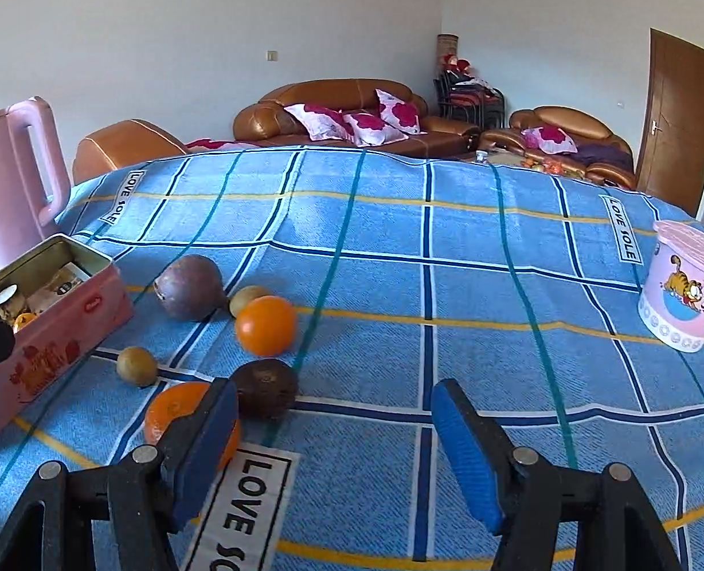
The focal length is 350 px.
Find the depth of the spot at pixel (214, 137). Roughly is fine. It's roughly 226 cm from the lens.
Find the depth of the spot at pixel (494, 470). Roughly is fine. It's roughly 7 cm from the lens.
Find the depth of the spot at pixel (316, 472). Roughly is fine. It's roughly 15 cm from the lens.
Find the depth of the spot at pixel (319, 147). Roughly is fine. It's roughly 40 cm from the lens.
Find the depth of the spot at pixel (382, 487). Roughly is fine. It's roughly 14 cm from the lens.
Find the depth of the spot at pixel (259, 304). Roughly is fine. It's roughly 20 cm from the lens.
